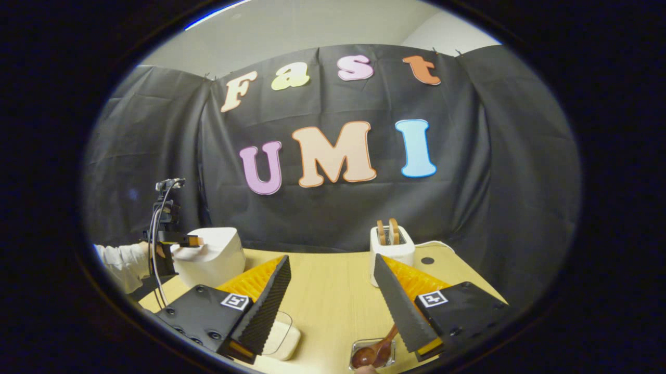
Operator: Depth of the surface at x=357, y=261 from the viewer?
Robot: 0.605 m
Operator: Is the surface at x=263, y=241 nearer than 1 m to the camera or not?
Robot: Yes
